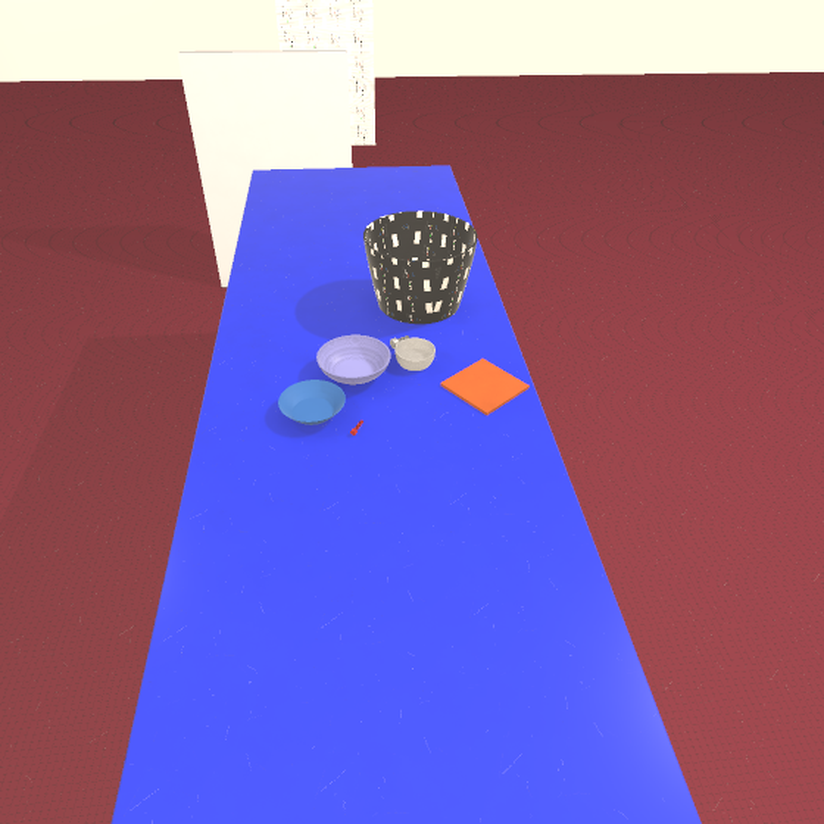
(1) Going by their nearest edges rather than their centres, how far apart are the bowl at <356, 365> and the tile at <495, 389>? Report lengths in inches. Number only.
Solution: 3.6
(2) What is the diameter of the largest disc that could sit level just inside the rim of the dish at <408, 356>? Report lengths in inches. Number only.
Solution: 2.6
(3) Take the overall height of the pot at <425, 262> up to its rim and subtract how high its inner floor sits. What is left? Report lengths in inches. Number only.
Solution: 5.5
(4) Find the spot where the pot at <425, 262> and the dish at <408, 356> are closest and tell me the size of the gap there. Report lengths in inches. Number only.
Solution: 3.1
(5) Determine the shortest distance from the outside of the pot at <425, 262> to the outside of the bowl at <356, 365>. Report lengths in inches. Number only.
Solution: 4.2
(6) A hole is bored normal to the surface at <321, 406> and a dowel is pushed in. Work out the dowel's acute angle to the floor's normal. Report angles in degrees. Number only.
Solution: 1
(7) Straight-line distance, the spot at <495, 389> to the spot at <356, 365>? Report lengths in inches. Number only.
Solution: 9.5
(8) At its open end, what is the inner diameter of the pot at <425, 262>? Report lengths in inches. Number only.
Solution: 8.0
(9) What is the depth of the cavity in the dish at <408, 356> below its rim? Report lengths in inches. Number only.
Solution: 0.8
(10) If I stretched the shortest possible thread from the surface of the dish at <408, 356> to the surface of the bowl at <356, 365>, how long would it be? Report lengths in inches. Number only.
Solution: 0.6
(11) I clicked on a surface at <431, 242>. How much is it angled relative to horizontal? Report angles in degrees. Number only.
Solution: 80
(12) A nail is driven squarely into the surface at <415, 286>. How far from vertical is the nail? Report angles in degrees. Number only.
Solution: 80
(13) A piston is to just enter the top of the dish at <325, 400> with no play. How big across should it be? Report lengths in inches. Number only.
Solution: 4.0
